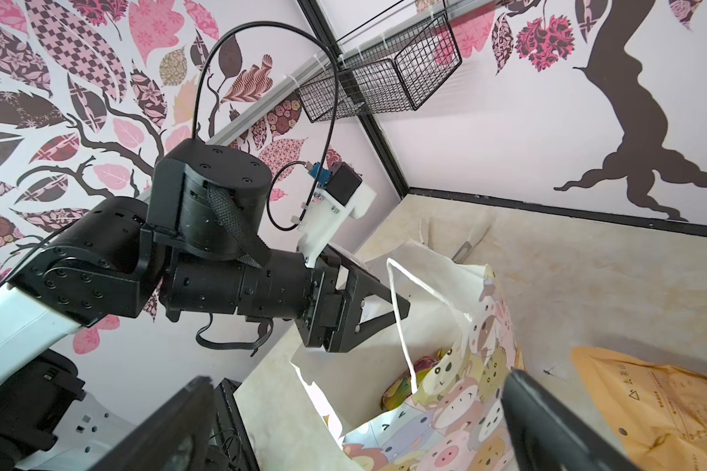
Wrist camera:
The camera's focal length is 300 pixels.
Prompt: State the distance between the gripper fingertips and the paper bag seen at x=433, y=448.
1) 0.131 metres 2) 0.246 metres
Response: 2

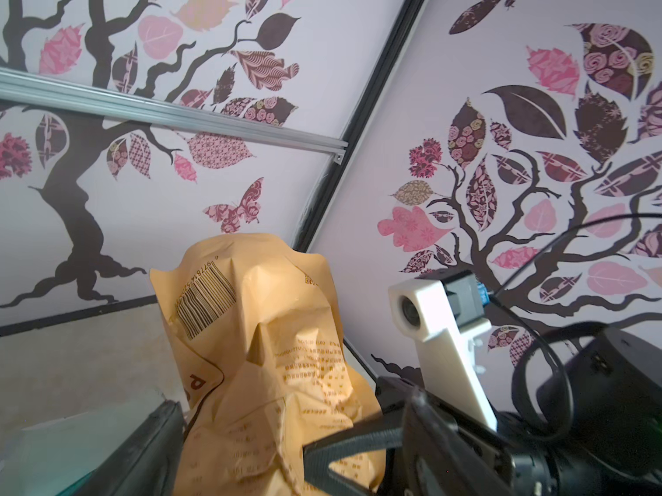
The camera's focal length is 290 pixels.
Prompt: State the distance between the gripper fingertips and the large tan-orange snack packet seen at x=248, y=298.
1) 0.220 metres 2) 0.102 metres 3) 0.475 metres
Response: 2

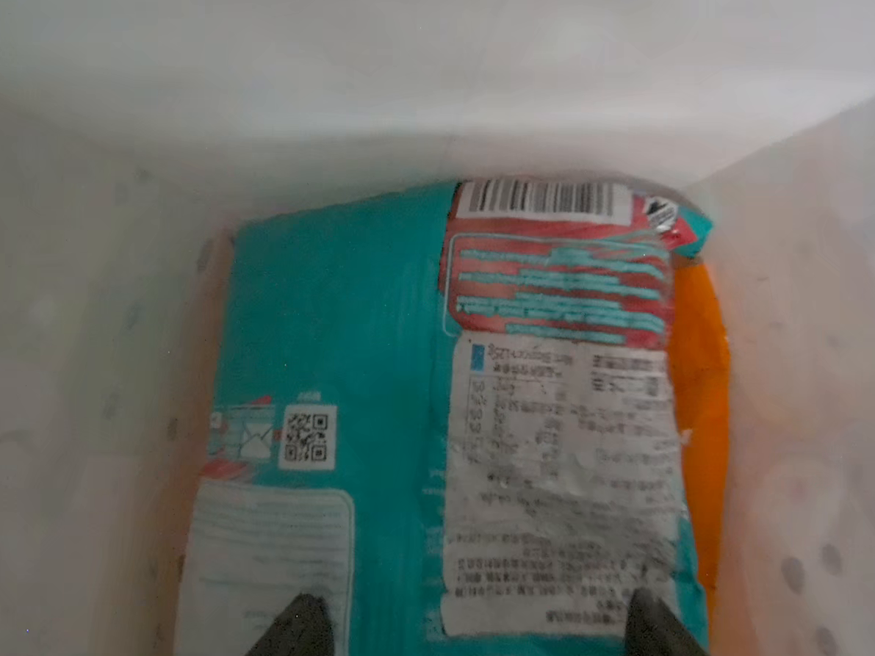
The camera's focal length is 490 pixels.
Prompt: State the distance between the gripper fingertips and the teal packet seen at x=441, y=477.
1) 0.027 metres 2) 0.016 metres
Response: 1

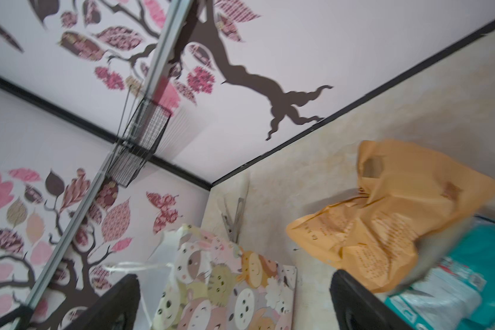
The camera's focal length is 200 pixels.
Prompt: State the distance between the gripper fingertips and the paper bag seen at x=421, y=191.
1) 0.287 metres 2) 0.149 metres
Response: 1

